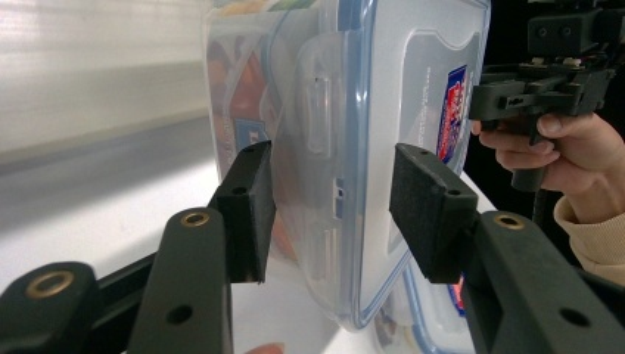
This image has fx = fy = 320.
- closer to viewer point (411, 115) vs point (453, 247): point (453, 247)
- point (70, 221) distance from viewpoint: 0.168 meters
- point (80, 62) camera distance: 0.211 meters
